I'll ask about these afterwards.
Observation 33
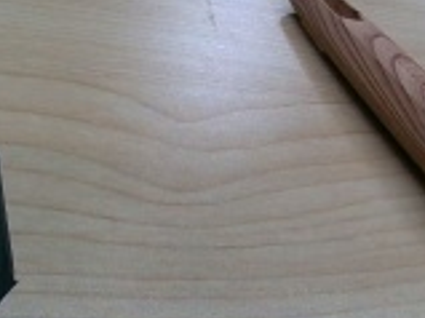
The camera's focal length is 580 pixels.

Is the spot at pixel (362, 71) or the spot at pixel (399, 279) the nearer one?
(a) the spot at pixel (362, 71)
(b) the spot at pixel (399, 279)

b

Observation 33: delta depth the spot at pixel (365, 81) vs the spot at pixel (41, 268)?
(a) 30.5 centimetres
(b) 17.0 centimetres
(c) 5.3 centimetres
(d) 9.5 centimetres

c

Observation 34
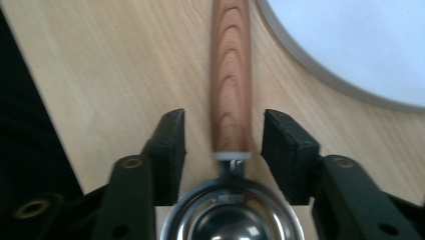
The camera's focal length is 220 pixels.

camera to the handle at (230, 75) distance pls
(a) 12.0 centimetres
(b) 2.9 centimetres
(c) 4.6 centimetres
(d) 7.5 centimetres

a

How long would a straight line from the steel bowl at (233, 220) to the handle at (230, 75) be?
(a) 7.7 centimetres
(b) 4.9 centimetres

a

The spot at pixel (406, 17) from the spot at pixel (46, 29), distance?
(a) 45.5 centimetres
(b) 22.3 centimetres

b

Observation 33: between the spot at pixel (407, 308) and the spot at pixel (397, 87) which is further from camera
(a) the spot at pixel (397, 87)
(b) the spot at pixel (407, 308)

a

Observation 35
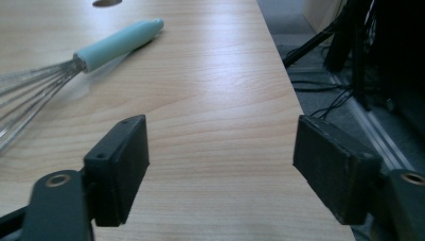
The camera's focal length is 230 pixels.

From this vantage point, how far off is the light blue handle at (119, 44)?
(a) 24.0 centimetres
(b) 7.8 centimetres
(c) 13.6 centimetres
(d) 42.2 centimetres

a

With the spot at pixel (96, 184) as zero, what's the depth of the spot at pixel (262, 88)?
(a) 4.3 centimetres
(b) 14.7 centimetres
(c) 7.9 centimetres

b

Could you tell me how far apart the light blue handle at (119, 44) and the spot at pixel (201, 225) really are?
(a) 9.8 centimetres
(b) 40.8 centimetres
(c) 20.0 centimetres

c

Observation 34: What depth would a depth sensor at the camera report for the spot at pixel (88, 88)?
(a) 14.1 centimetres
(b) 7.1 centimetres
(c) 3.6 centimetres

a

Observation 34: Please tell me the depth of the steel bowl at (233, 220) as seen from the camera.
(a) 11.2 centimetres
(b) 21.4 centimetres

a

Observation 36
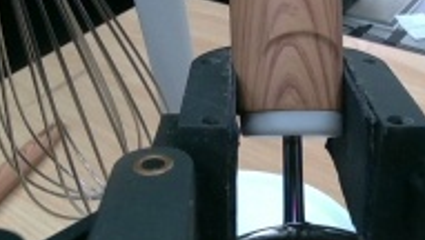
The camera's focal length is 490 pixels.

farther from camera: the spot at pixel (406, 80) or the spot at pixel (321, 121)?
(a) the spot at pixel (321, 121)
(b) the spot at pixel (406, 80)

b

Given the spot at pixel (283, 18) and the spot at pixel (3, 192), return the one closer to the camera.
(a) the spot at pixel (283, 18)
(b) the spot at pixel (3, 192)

a

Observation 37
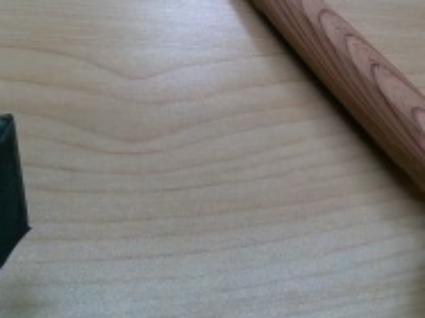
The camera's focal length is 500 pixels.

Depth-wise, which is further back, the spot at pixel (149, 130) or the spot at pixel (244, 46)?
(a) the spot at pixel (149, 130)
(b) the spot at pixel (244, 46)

b

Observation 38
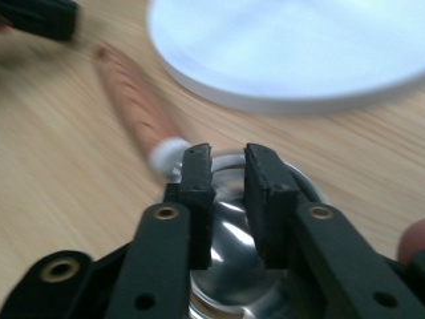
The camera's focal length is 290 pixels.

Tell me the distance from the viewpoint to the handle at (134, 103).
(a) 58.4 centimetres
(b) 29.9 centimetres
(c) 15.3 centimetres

c

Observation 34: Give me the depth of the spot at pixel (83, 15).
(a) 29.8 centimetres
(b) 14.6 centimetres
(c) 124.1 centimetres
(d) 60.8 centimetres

b

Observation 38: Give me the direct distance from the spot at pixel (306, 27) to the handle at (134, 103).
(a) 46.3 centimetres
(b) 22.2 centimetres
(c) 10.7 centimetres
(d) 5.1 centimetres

c

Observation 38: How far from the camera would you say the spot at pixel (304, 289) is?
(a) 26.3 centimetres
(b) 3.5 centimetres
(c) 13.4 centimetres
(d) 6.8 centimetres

d

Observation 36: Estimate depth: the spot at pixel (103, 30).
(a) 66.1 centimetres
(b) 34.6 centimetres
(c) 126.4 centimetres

a

